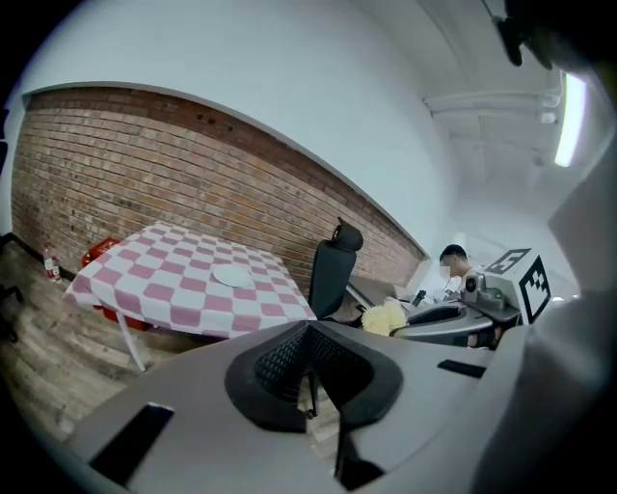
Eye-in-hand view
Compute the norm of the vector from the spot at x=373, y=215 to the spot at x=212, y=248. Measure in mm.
About 1303 mm
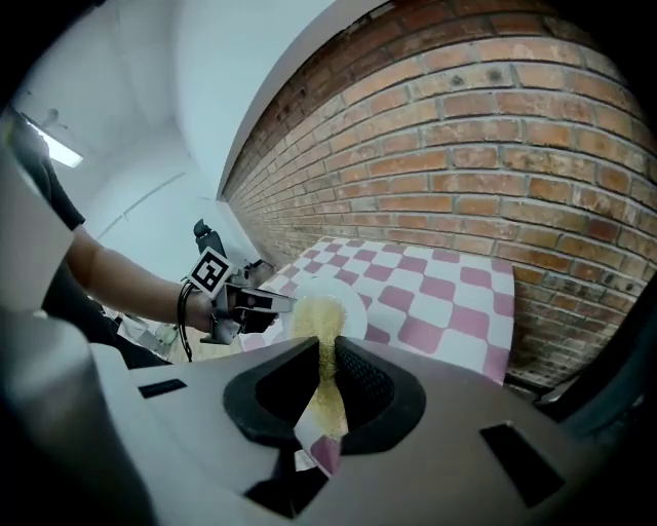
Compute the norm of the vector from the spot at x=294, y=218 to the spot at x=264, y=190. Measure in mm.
About 356 mm
